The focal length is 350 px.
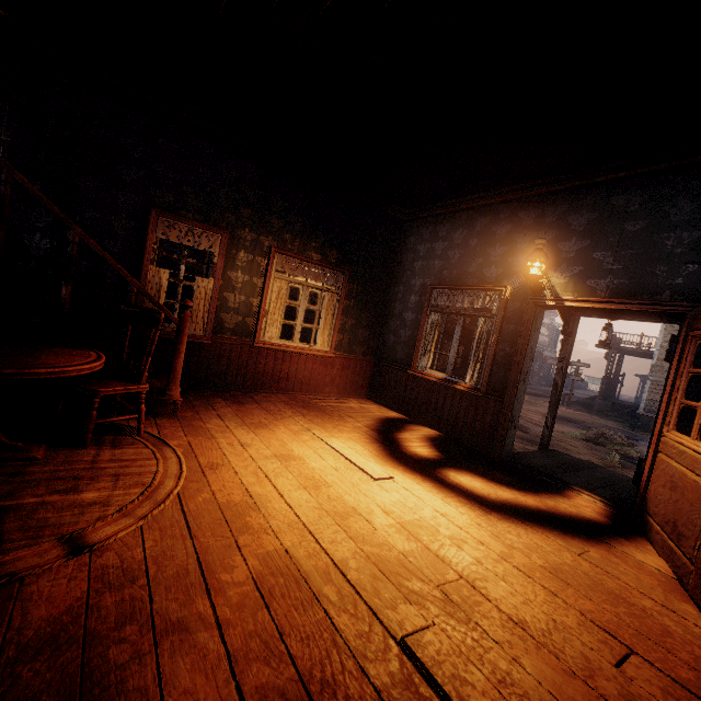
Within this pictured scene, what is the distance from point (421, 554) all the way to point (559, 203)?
15.5 ft

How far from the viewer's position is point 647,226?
390cm

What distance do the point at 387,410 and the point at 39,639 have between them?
18.0 feet

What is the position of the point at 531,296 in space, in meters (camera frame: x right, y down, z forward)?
(2.47, -0.74, 4.78)

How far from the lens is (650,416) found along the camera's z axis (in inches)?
782

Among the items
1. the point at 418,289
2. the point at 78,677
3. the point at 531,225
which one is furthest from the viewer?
the point at 418,289

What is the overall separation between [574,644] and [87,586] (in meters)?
2.48

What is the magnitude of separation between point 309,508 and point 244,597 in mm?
961

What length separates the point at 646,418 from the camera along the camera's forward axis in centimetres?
1995

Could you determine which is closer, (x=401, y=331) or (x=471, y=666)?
(x=471, y=666)

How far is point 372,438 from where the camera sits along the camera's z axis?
476 centimetres

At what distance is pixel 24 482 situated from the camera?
2.27 meters

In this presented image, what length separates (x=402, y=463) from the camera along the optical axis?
4.04 meters

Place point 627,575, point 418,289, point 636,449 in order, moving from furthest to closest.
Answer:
point 636,449 → point 418,289 → point 627,575

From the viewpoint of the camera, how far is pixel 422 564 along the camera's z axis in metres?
2.29

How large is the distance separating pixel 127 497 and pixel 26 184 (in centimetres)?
294

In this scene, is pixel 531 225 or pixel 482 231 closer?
pixel 531 225

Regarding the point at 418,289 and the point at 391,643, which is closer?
the point at 391,643

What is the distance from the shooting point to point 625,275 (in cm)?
401

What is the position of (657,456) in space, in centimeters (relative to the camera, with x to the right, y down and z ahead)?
(307, 106, 351)

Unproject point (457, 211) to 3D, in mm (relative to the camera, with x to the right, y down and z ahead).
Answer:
(1861, -2415, 6109)

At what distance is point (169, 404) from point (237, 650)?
313 cm

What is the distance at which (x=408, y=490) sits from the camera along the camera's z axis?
337cm
